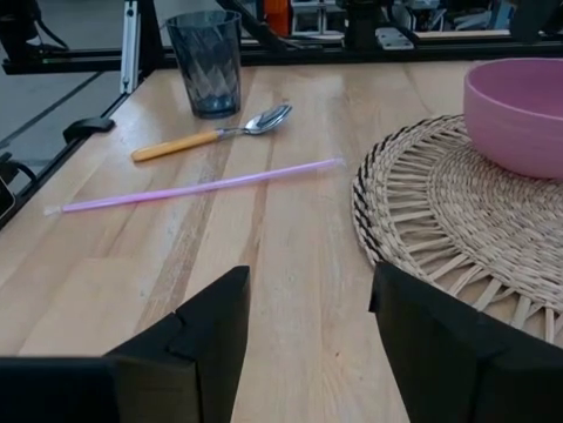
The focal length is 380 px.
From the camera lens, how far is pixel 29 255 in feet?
0.98

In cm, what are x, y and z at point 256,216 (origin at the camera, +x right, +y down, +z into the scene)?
(-2.2, 0.5, 32.7)

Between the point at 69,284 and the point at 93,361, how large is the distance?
0.28 metres

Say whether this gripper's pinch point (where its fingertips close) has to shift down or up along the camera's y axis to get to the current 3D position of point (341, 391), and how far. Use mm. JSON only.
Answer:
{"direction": "down", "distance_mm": 78}

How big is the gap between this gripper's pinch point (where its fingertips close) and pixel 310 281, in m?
0.16

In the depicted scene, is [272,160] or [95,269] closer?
[95,269]

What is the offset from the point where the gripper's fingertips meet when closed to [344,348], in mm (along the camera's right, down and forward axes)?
(29, 62, 116)

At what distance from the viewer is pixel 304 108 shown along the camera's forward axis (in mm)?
503

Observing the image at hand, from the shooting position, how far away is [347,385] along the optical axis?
0.679ft

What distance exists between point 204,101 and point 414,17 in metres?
1.95

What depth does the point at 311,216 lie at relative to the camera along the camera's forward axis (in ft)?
1.06

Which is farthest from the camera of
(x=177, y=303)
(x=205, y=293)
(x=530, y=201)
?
(x=530, y=201)

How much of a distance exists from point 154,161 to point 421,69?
1.450 ft

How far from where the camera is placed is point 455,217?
0.31 meters

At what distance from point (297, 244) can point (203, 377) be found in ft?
0.78

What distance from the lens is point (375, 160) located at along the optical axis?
383 millimetres

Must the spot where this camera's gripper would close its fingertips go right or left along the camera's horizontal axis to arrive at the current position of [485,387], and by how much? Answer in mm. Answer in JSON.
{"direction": "right", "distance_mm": 24}

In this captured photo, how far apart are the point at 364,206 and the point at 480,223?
90 mm

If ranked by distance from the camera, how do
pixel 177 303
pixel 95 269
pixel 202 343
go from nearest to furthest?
pixel 202 343 → pixel 177 303 → pixel 95 269

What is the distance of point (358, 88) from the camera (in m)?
0.55

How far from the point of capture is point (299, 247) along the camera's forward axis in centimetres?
29.6

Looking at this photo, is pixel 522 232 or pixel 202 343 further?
pixel 522 232

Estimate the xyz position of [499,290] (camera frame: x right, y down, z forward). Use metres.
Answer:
(0.143, 0.052, 0.252)

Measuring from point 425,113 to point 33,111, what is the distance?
298.0 centimetres

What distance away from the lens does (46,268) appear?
0.29m

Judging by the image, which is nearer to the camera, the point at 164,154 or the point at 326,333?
the point at 326,333

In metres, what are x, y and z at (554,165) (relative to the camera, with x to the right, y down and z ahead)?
(0.216, -0.037, 0.304)
